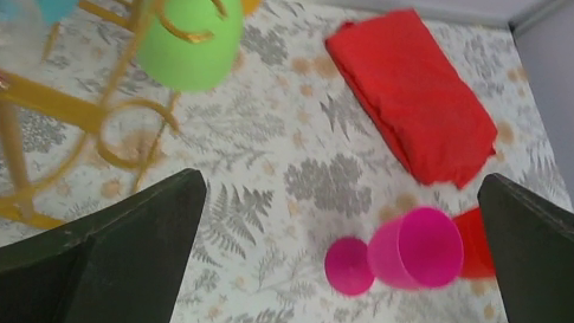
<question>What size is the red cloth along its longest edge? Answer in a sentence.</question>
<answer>The actual length of the red cloth is close to 0.304 m.</answer>
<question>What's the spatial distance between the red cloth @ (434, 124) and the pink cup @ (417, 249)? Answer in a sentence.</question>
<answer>Measured in 3D, the distance from the red cloth @ (434, 124) to the pink cup @ (417, 249) is 0.238 m.</answer>
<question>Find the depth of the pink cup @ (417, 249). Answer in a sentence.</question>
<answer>Looking through the camera, the pink cup @ (417, 249) is about 0.523 m away.</answer>
